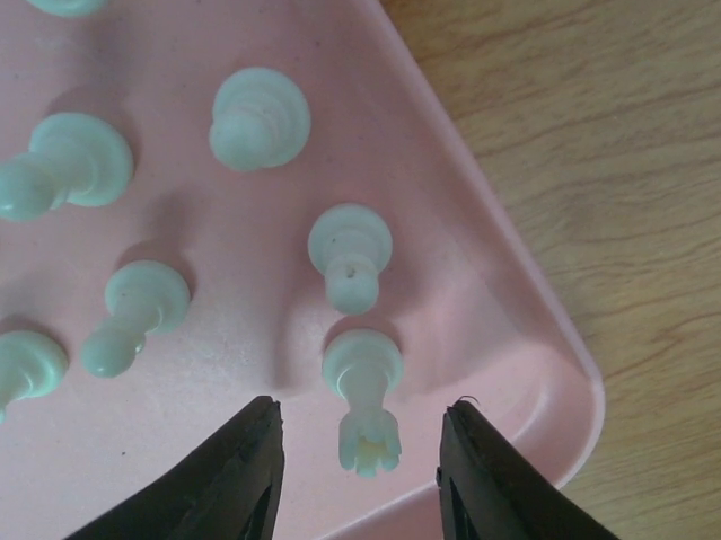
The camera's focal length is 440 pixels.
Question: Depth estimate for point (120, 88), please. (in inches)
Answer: 2.9

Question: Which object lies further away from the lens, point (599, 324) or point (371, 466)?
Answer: point (599, 324)

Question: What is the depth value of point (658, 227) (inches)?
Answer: 3.6

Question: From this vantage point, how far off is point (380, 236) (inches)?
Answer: 3.2

